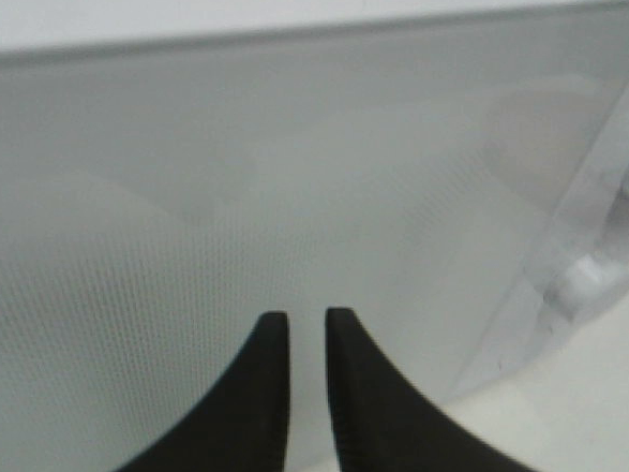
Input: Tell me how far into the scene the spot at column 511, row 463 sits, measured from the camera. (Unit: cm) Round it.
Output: 6
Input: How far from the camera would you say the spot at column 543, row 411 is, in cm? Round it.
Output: 34
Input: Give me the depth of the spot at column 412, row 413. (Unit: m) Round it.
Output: 0.08
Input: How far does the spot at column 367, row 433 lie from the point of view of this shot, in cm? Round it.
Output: 7
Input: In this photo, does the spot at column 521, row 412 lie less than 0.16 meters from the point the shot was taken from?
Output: No.
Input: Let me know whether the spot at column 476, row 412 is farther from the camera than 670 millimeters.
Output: No.
